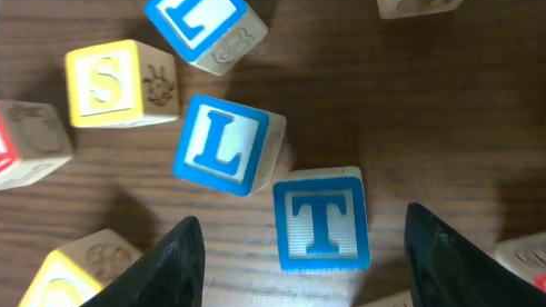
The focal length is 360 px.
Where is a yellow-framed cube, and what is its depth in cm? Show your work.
Location: (122, 83)
Opposite edges: (117, 42), (126, 126)
Apparent size = sqrt((126 - 117)**2 + (126 - 42)**2) = 84 px
Actual size ~ 3.1 cm
Depth = focal length * actual size / apparent size = 360 * 3.1 / 84 = 13.3 cm
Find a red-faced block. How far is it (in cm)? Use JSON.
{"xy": [6, 141], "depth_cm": 14.0}
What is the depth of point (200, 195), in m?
0.157
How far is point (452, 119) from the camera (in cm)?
14.1
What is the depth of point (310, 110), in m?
0.150
